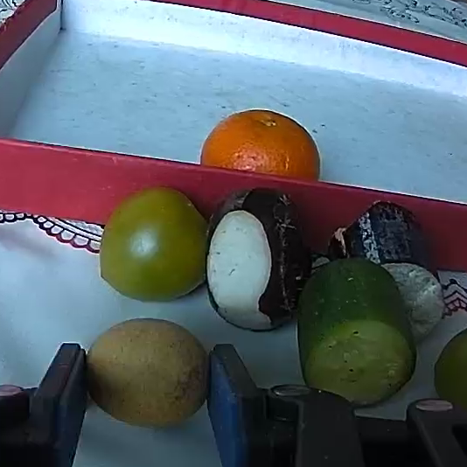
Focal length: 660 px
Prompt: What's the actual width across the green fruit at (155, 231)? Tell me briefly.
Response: 31 millimetres

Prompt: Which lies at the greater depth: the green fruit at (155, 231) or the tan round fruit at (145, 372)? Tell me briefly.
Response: The green fruit, it's more distant.

